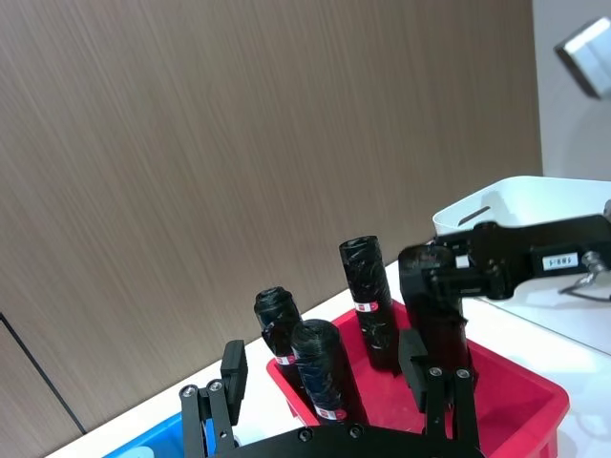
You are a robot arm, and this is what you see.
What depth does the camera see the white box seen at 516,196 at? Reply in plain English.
Its depth is about 609 mm.
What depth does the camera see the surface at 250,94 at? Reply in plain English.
Its depth is about 532 mm.
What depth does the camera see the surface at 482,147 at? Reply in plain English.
Its depth is about 756 mm.
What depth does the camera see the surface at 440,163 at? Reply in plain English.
Its depth is about 715 mm.
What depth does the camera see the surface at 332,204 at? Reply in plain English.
Its depth is about 626 mm.
